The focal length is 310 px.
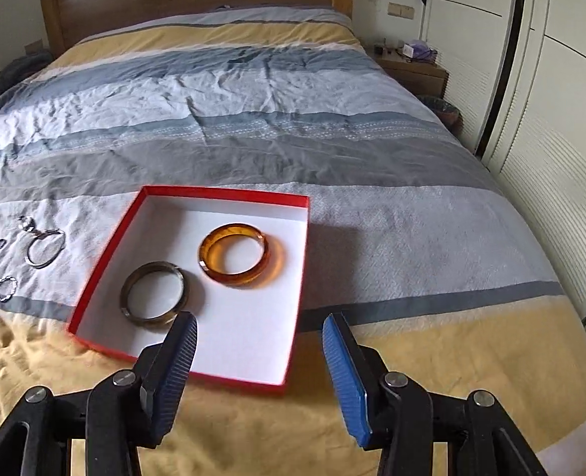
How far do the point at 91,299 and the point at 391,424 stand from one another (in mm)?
295

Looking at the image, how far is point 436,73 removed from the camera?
1.379 m

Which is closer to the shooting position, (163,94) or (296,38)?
(163,94)

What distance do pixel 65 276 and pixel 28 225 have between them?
15.7cm

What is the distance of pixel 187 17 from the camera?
112.6 cm

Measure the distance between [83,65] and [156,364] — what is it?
59.28 inches

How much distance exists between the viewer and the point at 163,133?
51.8cm

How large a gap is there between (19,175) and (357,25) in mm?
1827

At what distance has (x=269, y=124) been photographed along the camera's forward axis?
1.781ft

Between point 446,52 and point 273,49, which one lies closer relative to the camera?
point 273,49

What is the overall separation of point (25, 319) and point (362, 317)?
37.1 cm

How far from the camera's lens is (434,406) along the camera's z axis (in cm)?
6.9

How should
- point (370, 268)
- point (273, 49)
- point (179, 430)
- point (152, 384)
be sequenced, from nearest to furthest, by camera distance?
point (152, 384)
point (179, 430)
point (370, 268)
point (273, 49)

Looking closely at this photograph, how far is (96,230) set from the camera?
0.343m

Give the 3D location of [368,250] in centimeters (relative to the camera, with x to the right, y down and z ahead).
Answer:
(8.4, 1.4, 33.8)

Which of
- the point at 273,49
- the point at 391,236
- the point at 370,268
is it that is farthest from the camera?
the point at 273,49

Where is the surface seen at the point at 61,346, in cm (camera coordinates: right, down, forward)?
(-23.1, 11.2, 23.4)

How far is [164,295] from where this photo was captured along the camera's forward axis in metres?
0.291

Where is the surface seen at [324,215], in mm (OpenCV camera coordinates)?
(39, -26, 372)

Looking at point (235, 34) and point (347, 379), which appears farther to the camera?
point (235, 34)

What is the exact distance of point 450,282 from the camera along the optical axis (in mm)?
312

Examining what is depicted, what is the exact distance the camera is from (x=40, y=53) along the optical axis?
119.5cm

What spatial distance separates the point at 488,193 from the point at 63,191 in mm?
691
